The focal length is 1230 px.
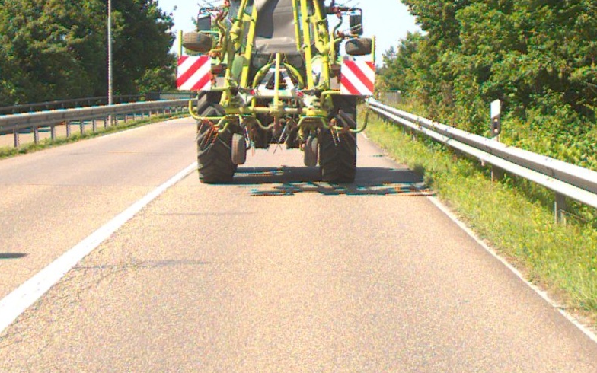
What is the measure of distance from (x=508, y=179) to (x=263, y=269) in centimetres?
693

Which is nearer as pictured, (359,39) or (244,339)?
(244,339)

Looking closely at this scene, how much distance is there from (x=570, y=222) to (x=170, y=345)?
18.7 ft

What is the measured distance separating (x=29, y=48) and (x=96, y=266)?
145 feet

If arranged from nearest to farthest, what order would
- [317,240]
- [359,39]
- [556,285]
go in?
[556,285]
[317,240]
[359,39]

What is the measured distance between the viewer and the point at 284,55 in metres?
15.6

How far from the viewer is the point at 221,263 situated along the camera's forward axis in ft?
33.3

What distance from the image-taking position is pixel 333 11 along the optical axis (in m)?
19.1

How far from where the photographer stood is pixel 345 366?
21.7ft

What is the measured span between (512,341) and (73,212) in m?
7.89

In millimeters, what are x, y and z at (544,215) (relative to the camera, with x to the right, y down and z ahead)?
(2236, 248, 11266)

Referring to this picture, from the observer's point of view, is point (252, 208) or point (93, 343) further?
point (252, 208)

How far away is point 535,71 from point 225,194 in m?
19.1

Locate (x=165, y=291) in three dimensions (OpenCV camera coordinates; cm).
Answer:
(-94, 71, 877)

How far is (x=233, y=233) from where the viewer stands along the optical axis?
1214 centimetres

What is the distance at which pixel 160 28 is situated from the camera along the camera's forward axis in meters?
69.4

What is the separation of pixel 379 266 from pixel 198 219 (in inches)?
147

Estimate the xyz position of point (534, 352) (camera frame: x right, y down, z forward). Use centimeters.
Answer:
(132, 88, 697)

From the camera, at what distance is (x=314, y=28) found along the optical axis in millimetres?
15766

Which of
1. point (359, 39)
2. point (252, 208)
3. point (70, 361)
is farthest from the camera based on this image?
point (359, 39)

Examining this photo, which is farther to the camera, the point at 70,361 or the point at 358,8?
the point at 358,8

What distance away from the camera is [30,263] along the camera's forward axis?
33.1 feet

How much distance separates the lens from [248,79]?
15865mm
